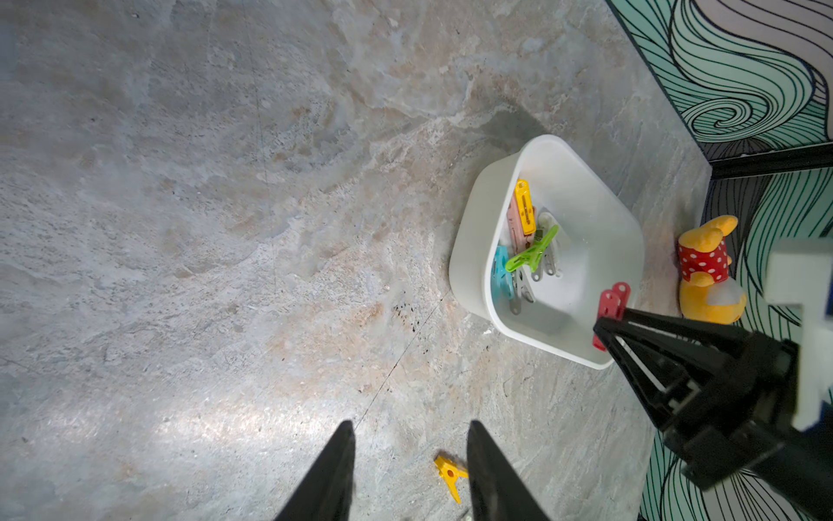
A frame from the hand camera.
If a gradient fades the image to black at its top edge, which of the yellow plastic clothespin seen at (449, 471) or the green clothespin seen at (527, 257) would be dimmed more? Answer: the green clothespin
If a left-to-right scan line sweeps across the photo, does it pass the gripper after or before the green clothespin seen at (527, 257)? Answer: before
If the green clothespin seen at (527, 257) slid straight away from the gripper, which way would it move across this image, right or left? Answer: right
